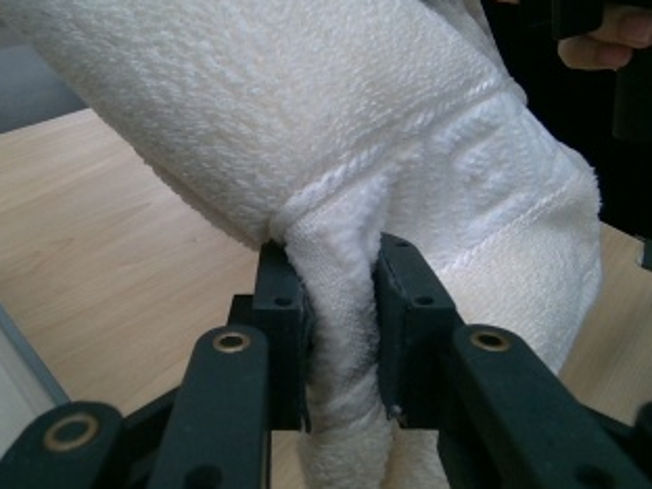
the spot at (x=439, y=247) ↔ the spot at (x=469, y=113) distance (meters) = 0.034
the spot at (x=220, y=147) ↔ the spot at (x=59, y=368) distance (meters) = 0.252
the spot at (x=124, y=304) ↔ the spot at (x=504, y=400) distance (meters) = 0.298
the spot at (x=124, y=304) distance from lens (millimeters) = 307
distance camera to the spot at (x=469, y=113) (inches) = 4.5
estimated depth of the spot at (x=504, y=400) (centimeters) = 6.0
